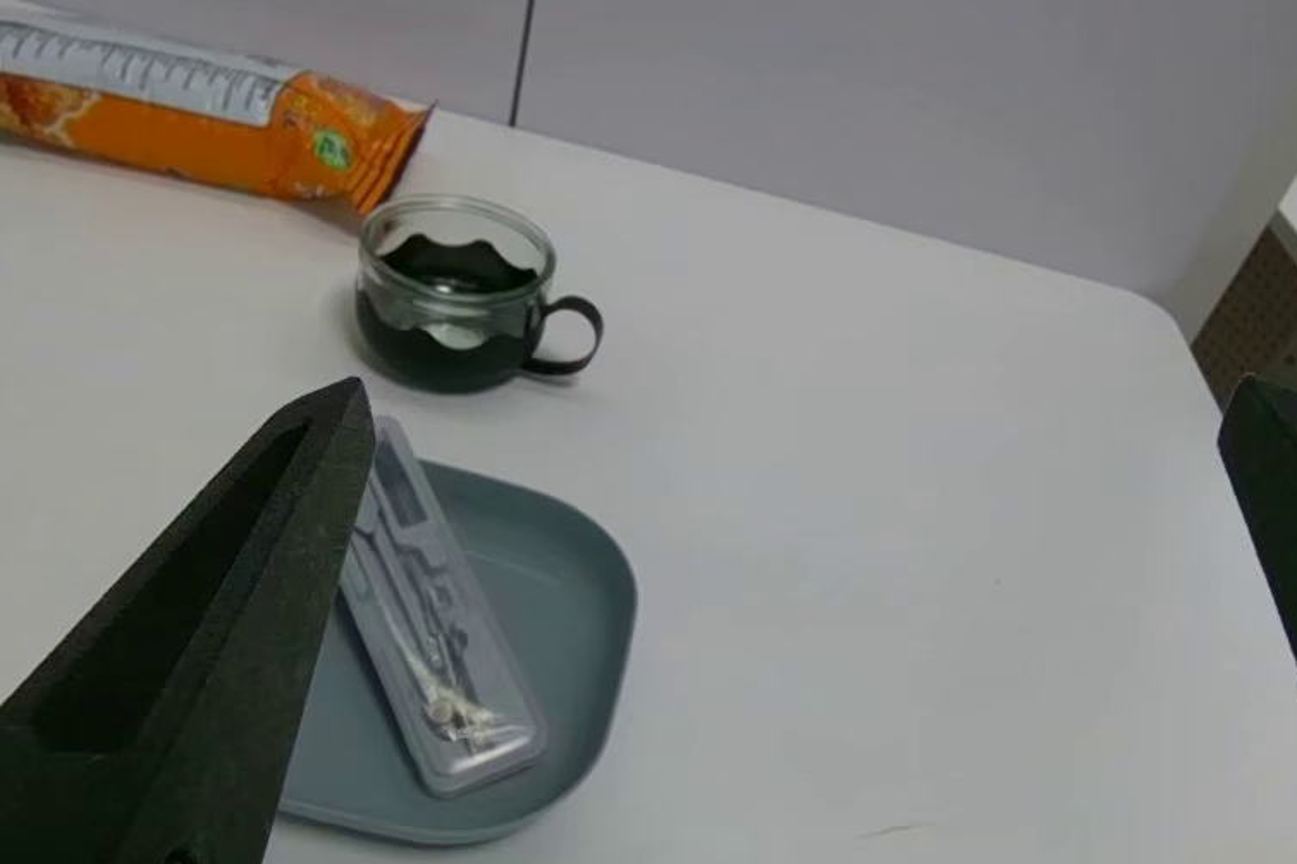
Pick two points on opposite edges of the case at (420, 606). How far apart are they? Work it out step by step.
Real span ≈ 3.6 cm
Edge pixels: (362, 634), (477, 580)
Span in pixels = √((477 - 362)² + (634 - 580)²) = 127 px
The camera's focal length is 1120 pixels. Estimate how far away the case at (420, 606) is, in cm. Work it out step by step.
Distance = focal length · real span / span in pixels = 1120 · 3.6 / 127 = 31.7 cm
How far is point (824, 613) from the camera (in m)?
0.40
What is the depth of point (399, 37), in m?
0.60
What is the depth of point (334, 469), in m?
0.10
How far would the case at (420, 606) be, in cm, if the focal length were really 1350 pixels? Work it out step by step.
Distance = focal length · real span / span in pixels = 1350 · 3.6 / 127 = 38.3 cm
